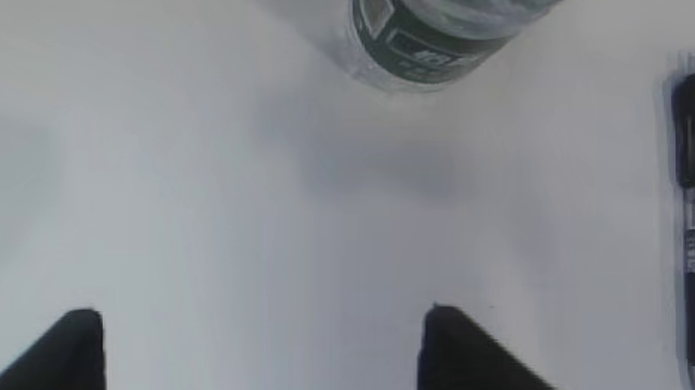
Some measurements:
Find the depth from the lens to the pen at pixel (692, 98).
Its depth is about 30.1 cm.
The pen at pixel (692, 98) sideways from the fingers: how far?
17.8 cm to the right, more or less.
